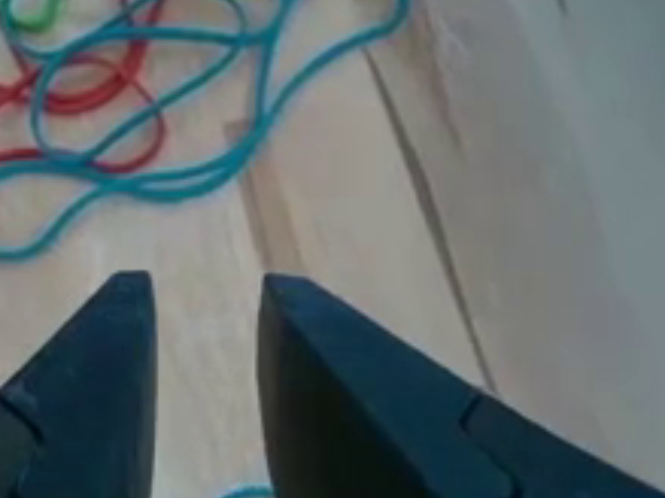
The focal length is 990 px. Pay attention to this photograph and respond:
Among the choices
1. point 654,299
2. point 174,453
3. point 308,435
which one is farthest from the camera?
point 654,299

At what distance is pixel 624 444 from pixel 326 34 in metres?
0.127

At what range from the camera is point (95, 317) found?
91mm

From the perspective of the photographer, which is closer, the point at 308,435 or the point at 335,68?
the point at 308,435

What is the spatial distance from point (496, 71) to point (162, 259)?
0.104 metres

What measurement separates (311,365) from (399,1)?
0.697ft

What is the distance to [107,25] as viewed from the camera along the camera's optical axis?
27.5 centimetres

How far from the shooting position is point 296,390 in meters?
0.093

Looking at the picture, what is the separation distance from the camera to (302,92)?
27.3 cm

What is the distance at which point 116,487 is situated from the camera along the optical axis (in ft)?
0.210

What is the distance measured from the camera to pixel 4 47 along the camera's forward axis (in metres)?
0.274

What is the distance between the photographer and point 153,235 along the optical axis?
257 millimetres

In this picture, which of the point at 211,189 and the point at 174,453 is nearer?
the point at 174,453

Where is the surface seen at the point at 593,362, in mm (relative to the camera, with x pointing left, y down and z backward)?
(-59, 26, -252)

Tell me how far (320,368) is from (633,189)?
19.8cm

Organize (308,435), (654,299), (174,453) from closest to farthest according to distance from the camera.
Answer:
(308,435)
(174,453)
(654,299)

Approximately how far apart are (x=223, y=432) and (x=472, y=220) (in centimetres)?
8.3

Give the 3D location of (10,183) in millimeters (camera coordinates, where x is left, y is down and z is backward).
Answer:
(88, -17, -259)

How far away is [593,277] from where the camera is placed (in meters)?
0.259

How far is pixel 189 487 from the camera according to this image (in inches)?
9.29

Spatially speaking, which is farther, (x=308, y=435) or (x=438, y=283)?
(x=438, y=283)

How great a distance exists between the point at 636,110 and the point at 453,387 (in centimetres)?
21.0

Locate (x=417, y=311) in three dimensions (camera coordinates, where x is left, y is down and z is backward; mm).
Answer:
(-19, 15, -254)
